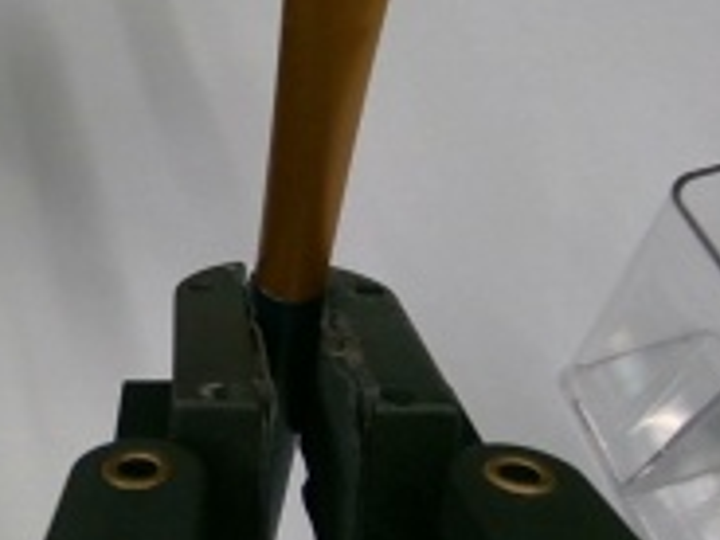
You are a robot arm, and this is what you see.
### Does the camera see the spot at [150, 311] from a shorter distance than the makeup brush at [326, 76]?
Nope

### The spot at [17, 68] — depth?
~0.356 meters

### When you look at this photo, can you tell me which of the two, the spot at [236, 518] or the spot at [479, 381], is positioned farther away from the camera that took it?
The spot at [479, 381]

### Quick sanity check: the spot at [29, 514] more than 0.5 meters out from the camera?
Nope

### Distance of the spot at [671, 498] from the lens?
~0.251 meters

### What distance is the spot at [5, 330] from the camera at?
~0.291 meters

